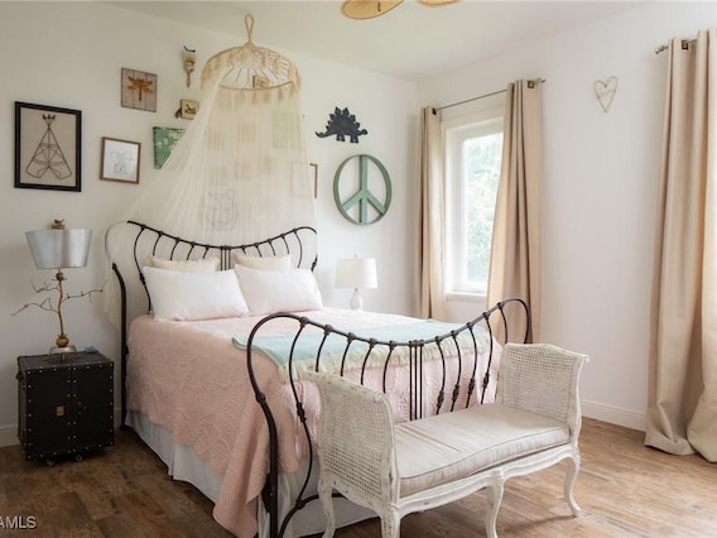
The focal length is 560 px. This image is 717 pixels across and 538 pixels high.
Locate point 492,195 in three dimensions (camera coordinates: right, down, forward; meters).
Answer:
(1.13, -0.62, 4.73)

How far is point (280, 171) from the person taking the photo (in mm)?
3775

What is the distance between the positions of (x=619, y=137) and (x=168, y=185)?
2.98 m

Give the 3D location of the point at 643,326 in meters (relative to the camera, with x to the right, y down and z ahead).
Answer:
(1.84, 0.37, 3.65)

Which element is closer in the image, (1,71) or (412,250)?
(1,71)

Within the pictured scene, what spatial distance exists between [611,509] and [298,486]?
144cm

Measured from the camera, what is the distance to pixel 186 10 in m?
3.68

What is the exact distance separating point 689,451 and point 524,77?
2.82 metres

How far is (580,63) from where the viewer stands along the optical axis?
13.0ft

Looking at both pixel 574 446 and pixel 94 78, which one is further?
pixel 94 78

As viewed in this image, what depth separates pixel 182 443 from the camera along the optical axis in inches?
105

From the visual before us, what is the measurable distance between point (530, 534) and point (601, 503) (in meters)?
0.51

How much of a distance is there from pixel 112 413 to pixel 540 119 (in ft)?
11.5

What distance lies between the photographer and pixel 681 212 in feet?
10.9

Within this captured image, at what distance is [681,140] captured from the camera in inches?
131

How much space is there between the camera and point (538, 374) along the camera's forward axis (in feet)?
8.25

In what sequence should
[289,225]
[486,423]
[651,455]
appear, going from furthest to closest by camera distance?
[289,225] > [651,455] > [486,423]

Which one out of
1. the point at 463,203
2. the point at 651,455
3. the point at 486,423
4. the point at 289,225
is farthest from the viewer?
the point at 463,203

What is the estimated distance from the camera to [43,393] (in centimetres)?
289

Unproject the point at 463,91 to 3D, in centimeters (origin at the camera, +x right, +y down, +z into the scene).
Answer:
(90, -152, 479)

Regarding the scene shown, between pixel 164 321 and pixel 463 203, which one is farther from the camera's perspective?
pixel 463 203

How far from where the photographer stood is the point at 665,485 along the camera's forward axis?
9.18 ft

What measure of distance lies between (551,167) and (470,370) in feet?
6.83
